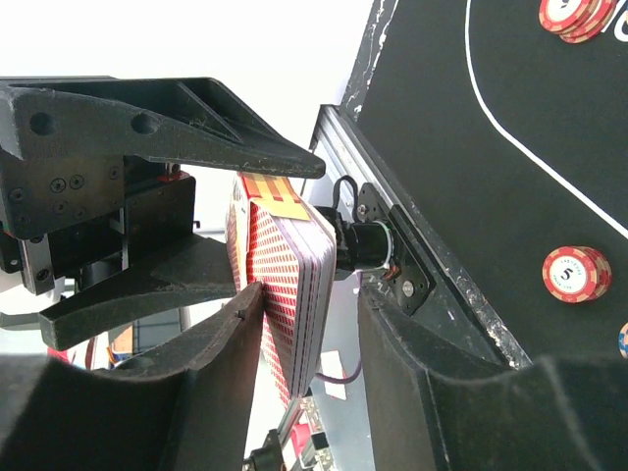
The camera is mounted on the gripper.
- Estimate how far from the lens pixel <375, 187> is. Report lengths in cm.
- About 55.7 centimetres
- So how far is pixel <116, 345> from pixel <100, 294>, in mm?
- About 2501 millimetres
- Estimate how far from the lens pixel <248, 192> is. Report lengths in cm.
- About 15.1 centimetres
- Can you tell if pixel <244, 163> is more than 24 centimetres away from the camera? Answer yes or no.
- No
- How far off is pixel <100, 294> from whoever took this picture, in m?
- About 0.180 metres
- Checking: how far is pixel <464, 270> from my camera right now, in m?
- About 0.400 metres
